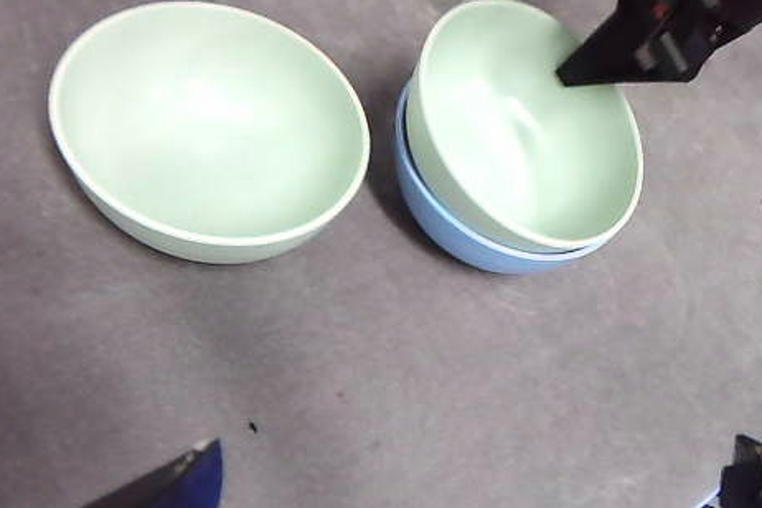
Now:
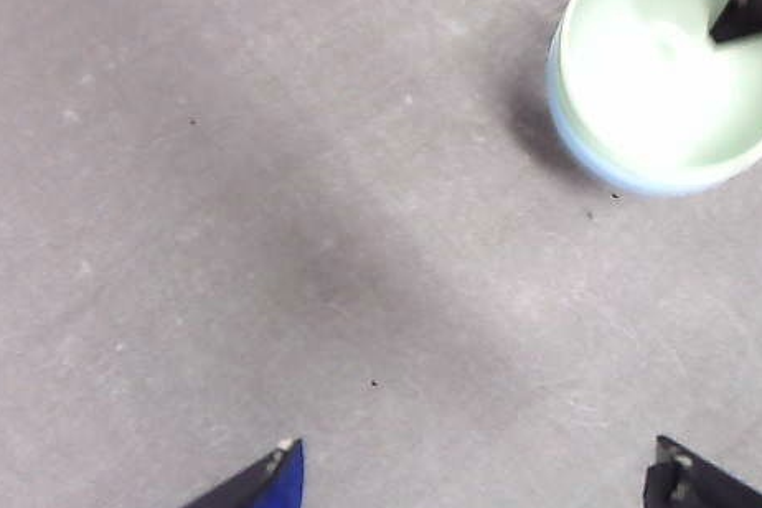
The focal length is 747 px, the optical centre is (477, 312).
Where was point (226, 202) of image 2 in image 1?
out of view
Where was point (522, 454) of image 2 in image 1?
[438, 320]
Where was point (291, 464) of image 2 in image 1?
on the gripper
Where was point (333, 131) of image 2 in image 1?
out of view
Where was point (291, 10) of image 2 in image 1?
out of view
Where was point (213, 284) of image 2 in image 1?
hidden
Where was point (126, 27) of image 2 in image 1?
out of view
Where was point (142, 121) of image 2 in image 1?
out of view
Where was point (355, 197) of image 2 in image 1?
[287, 16]
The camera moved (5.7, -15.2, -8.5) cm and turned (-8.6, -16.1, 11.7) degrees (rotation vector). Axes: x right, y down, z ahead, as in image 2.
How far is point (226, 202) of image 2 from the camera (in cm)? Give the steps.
In image 1: out of view, so can't triangulate
Depth ≈ 53.0 cm
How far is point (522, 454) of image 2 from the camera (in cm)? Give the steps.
In image 1: (438, 320)
Lens distortion: small
Without the rotation = (438, 320) rotated by (8.6, 16.1, -11.7) degrees = (641, 192)
Disparity in y = 192 - 454 = -262 px
Pixels from centre = 192 - 312 = -120 px
Depth = (focal length · move down - pixels from centre · move ahead) / disparity = (747 · (-15.2) - (-120) · (-8.5)) / (-262) = (-11354.4 - 1020) / (-262) = -12374.4 / (-262) = 47.2 cm
